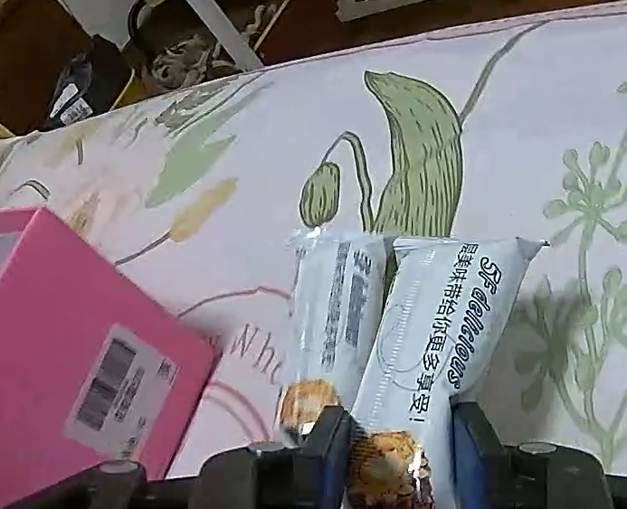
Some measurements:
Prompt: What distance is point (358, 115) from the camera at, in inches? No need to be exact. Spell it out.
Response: Fourteen inches

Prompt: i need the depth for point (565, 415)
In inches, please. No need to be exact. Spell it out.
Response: Seven inches

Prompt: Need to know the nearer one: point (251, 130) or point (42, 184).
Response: Point (251, 130)

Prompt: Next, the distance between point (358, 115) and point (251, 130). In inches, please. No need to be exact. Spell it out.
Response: Three inches

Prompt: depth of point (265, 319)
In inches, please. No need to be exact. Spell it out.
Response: Twelve inches

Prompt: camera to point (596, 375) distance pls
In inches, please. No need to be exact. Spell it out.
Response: Seven inches

